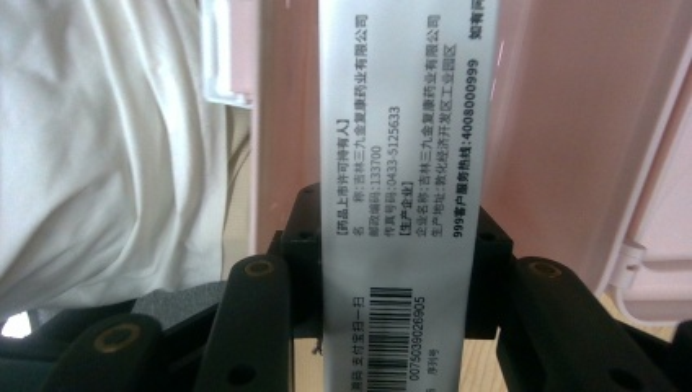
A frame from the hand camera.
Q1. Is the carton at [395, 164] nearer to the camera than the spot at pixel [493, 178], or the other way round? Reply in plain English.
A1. Of the spot at pixel [493, 178] and the carton at [395, 164], nearest the camera position is the carton at [395, 164].

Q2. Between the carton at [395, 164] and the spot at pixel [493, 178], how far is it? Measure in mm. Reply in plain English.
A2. Straight-line distance, the spot at pixel [493, 178] to the carton at [395, 164]: 223mm.

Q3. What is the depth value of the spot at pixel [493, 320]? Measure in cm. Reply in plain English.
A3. The spot at pixel [493, 320] lies at roughly 8.1cm from the camera.

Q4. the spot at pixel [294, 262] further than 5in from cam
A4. No.

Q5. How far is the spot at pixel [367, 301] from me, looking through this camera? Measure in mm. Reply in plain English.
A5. Looking through the camera, the spot at pixel [367, 301] is about 75mm away.

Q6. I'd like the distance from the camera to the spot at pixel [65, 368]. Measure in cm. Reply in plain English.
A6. The z-distance from the camera to the spot at pixel [65, 368] is 5.0cm.

